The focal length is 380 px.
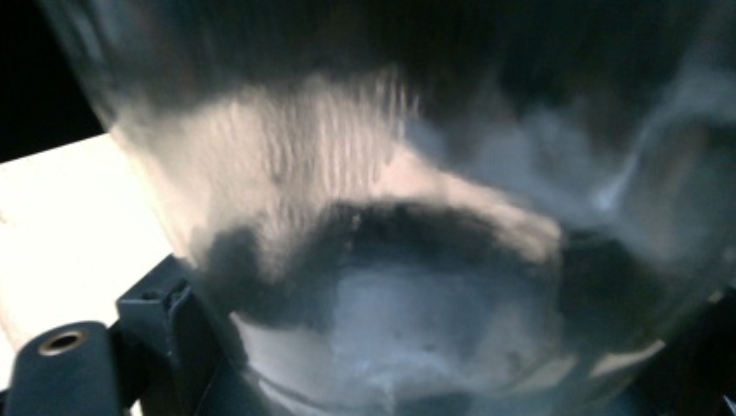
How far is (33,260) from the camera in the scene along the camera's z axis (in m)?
0.25

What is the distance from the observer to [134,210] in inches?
11.56

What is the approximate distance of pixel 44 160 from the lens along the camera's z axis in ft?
1.09

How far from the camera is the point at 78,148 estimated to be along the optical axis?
0.35 metres

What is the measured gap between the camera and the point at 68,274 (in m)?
0.25

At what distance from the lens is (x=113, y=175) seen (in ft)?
1.05

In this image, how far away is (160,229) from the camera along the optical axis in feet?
0.93

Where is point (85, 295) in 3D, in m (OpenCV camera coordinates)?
(-0.178, 0.056, 0.237)

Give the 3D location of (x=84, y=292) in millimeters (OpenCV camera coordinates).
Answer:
(-181, 54, 239)

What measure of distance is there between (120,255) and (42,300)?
4.8cm

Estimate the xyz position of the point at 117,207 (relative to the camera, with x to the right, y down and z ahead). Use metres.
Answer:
(-0.197, 0.000, 0.295)

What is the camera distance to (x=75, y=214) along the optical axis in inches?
11.32

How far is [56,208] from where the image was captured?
290 millimetres
